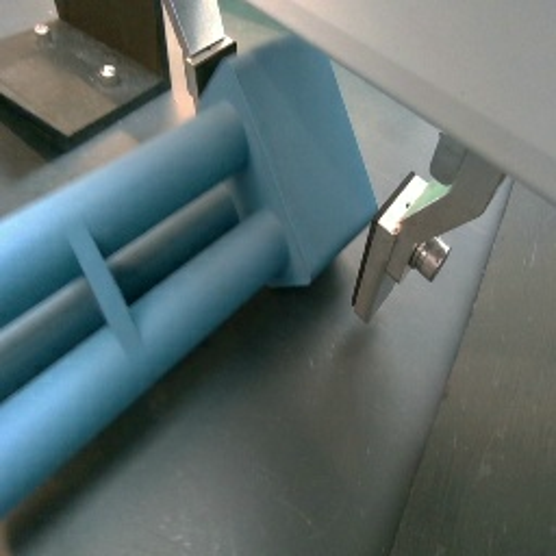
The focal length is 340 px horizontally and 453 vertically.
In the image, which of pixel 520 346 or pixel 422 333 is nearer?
pixel 520 346

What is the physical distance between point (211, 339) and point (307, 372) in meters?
0.038

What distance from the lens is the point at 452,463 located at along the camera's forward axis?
9.6cm

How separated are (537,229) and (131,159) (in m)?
0.161

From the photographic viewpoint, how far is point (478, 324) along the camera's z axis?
0.127 m

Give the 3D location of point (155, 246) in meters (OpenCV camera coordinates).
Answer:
(-0.041, -0.008, 0.119)

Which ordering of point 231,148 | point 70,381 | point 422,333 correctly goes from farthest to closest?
point 422,333 → point 231,148 → point 70,381

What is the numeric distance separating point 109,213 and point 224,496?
7.1 centimetres

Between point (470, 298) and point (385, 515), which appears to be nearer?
point (385, 515)

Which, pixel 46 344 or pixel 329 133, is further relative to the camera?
pixel 329 133

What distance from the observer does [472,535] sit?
3.18 inches

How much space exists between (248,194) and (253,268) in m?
0.023

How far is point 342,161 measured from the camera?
128mm

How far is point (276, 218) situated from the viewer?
12.0 cm

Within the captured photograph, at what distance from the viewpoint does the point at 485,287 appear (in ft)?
0.455

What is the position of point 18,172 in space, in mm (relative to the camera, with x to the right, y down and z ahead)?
(-133, -42, 177)

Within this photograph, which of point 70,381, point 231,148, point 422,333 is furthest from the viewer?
point 422,333

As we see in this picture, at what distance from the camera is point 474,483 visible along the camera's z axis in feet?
0.291

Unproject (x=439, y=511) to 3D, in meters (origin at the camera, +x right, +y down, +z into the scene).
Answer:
(0.045, 0.047, 0.090)

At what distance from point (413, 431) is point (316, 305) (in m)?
0.051

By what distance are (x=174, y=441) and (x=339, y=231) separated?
0.080 m

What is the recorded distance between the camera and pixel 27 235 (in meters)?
0.085

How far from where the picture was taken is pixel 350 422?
4.63 inches
